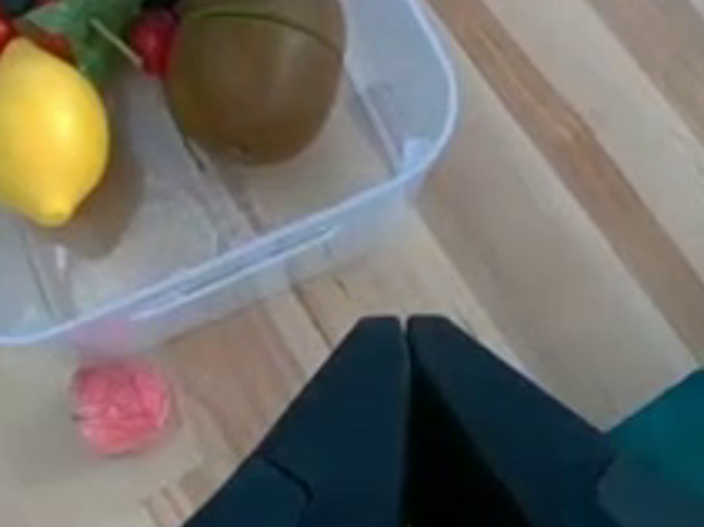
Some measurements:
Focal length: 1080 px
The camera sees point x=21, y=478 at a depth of 347 mm.
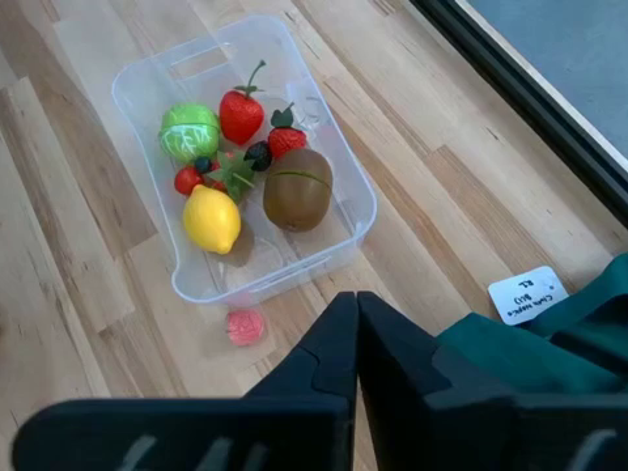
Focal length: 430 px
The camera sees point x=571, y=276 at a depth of 347 mm.
